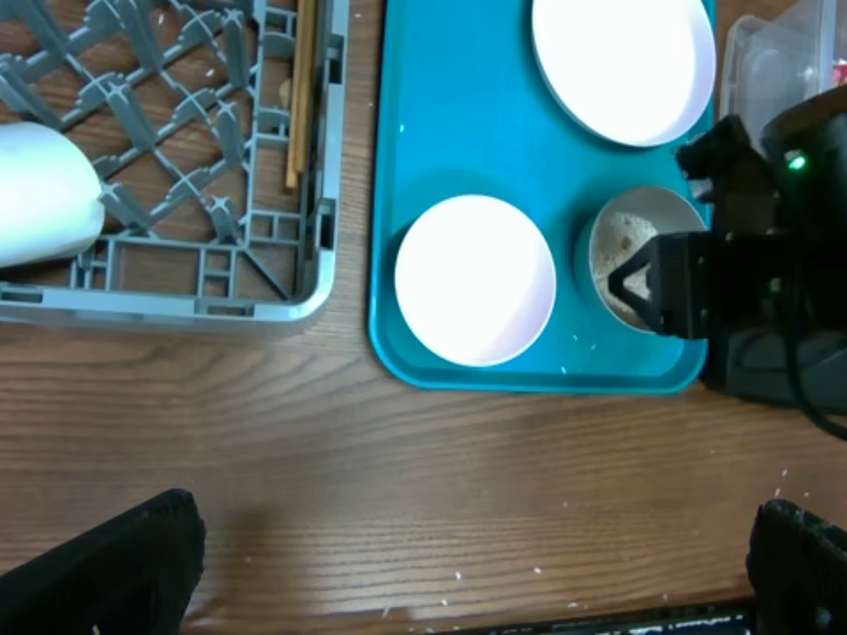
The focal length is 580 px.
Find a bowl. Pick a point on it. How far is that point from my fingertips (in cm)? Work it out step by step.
Where the fingertips would meet: at (472, 521), depth ~ 9.5 cm
Bowl: at (473, 270), depth ~ 43.1 cm
Forward = object depth - fingertip depth = 43.1 - 9.5 = 33.6 cm
Right of the fingertips ~ -0.2 cm
Down from the fingertips ~ -7.0 cm
Distance = sqrt(forward**2 + right**2 + down**2) = sqrt(33.6**2 + (-0.2)**2 + (-7.0)**2) = 34.3 cm
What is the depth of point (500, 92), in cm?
46.8
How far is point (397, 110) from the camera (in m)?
0.437
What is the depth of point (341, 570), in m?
0.411
